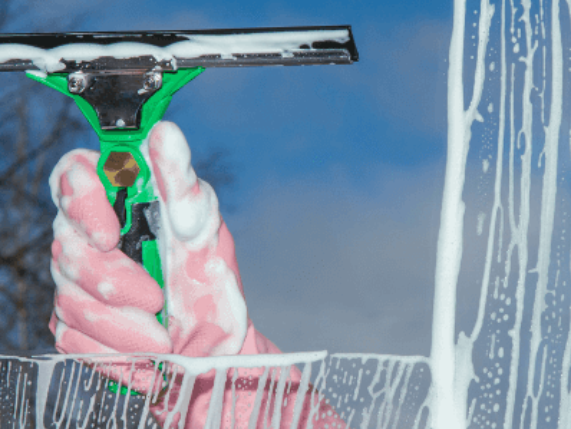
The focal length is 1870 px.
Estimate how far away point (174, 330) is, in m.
1.075
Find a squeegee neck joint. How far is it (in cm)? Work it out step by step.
Pixel: (118, 92)
Endpoints: (69, 92), (159, 88)
Size in the image = sqrt((159 - 69)^2 + (92 - 88)^2) = 90 px
Physical size ≈ 5.1 cm
Distance from the camera = focal length * physical size / size in the image = 1870 * 5.1 / 90 = 106.0 cm
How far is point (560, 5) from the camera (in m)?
1.096
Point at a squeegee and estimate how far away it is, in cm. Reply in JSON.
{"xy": [115, 91], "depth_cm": 106.0}
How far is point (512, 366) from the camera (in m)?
1.095
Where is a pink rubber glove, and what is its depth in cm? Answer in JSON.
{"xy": [200, 332], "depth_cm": 107.4}
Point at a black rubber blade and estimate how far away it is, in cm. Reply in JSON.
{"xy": [111, 52], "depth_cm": 106.0}
